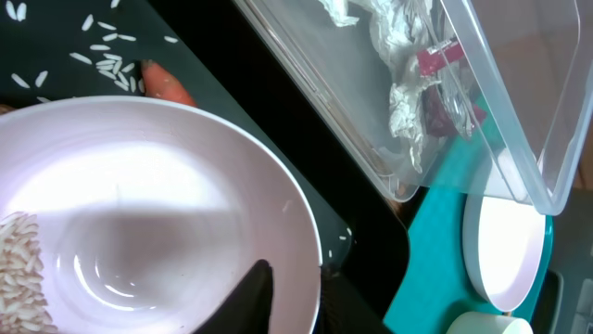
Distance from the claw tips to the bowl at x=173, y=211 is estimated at 75 mm.
